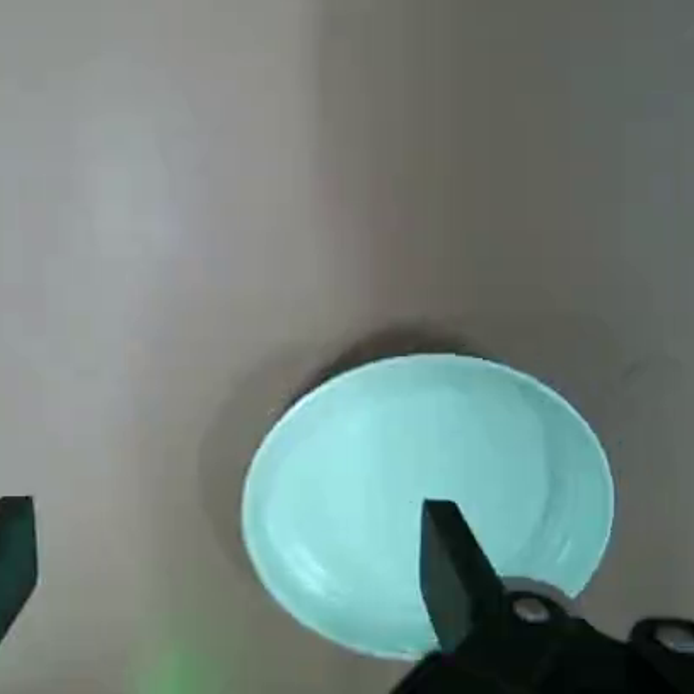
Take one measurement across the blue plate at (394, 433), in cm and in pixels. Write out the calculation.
True size ≈ 19.0 cm
Edges: (254, 564), (592, 432)
Size in pixels = √((592 − 254)² + (564 − 432)²) = 363 px
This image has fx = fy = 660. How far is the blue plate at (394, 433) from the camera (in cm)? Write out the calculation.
Distance from the camera = focal length × true size / size in pixels = 660 × 19.0 / 363 = 34.5 cm
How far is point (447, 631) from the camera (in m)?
0.116
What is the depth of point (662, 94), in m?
0.293
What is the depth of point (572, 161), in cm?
30.5
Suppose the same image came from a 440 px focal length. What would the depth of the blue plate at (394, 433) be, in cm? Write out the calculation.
Distance from the camera = focal length × true size / size in pixels = 440 × 19.0 / 363 = 23.0 cm
